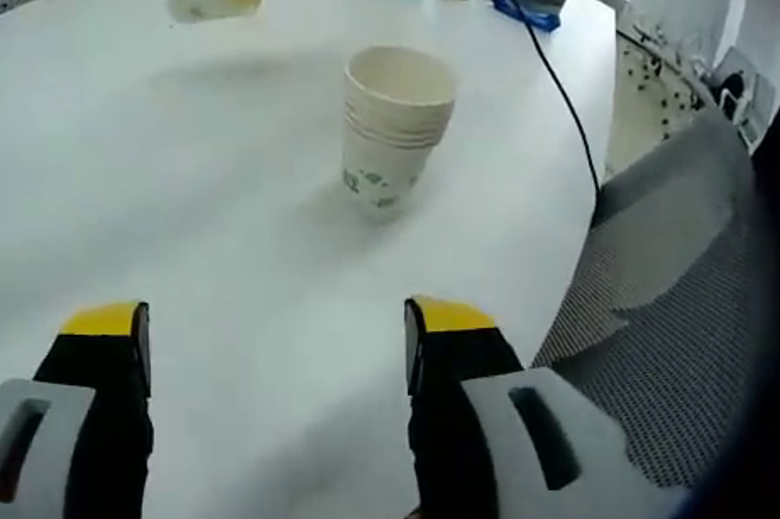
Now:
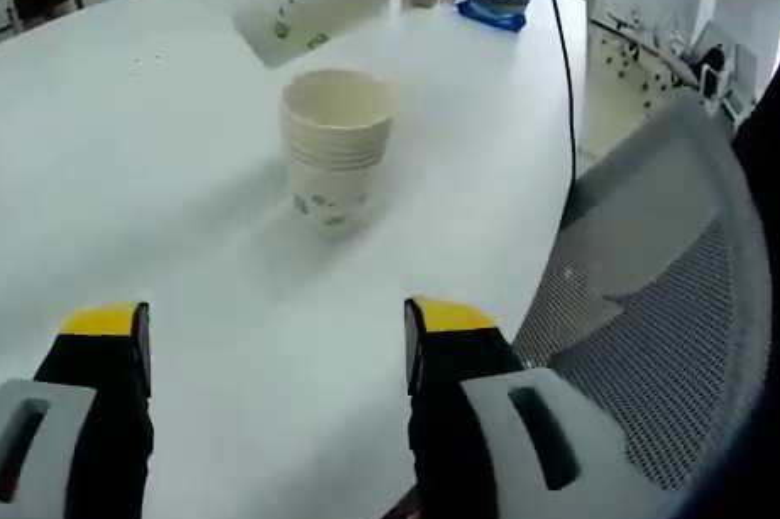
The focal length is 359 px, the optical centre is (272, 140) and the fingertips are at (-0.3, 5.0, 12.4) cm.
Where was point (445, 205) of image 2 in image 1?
[484, 196]
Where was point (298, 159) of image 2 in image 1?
[358, 133]
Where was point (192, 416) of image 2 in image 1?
[198, 392]
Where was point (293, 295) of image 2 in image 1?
[327, 275]
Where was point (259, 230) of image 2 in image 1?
[296, 208]
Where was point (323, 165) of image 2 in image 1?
[384, 141]
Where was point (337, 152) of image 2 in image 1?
[400, 129]
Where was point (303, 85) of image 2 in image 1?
[368, 58]
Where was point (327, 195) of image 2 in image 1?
[382, 173]
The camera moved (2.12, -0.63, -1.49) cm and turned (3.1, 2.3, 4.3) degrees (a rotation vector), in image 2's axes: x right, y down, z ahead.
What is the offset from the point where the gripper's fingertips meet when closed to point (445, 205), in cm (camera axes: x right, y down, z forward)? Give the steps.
Same point in image 1: (484, 196)
Lens distortion: too large to triangulate
Depth by eye ≈ 29.2 cm
Right of the camera ≈ 15.5 cm
Down from the camera ≈ 5.9 cm
From the fingertips = (right, down, depth) - fingertips = (15.5, 5.9, 29.2) - (-0.3, 5.0, 12.4) = (15.8, 0.9, 16.8) cm
Is that point where the fingertips would close? no
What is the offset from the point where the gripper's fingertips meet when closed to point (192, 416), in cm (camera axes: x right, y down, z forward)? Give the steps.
Same point in image 1: (198, 392)
Lens distortion: too large to triangulate
Depth by eye ≈ 16.7 cm
Right of the camera ≈ -4.9 cm
Down from the camera ≈ 16.9 cm
From the fingertips = (right, down, depth) - fingertips = (-4.9, 16.9, 16.7) - (-0.3, 5.0, 12.4) = (-4.6, 11.9, 4.3) cm
Is that point where the fingertips would close? no
